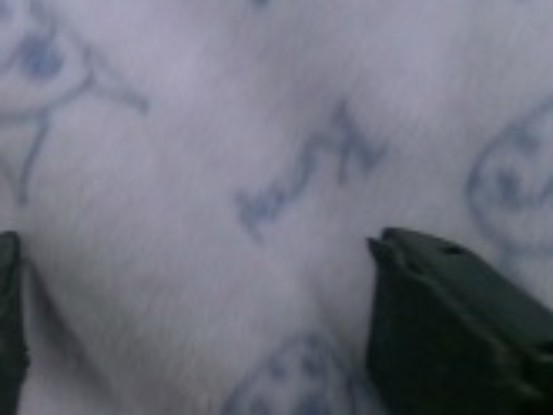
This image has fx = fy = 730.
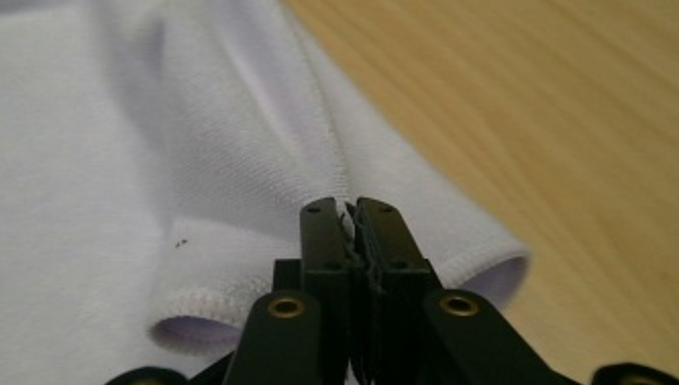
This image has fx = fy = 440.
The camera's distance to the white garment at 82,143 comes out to seventeen centimetres.
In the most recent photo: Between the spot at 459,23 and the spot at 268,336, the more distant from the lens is the spot at 459,23.
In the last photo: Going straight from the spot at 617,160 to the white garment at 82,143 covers twenty-three centimetres.
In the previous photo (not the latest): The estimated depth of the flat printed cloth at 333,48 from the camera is thirteen centimetres.
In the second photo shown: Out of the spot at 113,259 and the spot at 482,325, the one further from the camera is the spot at 113,259.
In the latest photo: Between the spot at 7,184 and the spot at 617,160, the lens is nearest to the spot at 7,184.
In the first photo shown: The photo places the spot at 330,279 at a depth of twelve centimetres.
